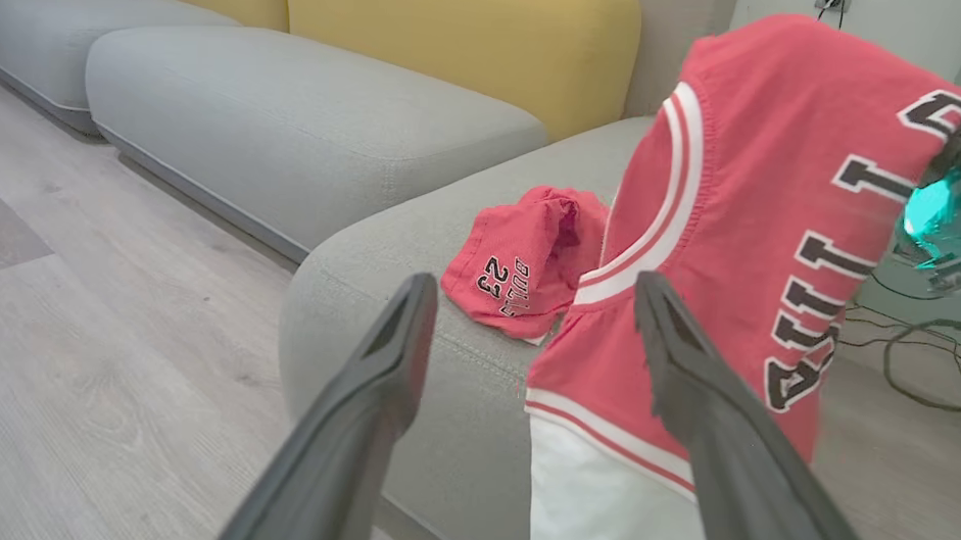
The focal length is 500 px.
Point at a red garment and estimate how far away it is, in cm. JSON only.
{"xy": [531, 249], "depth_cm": 43.8}
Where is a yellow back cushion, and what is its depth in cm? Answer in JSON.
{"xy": [513, 25], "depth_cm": 124.4}
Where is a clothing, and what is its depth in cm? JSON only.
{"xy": [743, 132], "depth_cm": 21.8}
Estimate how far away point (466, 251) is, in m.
0.487
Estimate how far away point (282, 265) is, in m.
1.047
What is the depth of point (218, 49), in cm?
115.7
